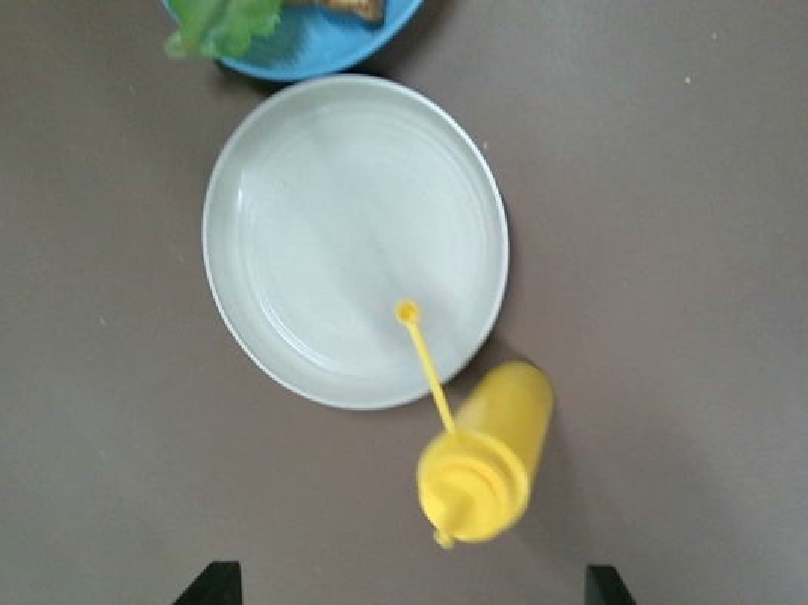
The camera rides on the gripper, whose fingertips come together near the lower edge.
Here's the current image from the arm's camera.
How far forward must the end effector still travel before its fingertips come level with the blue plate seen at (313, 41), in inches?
Around 8.2 in forward.

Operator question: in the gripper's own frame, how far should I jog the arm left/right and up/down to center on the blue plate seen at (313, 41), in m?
It's 0.072 m to the left and 0.229 m up.

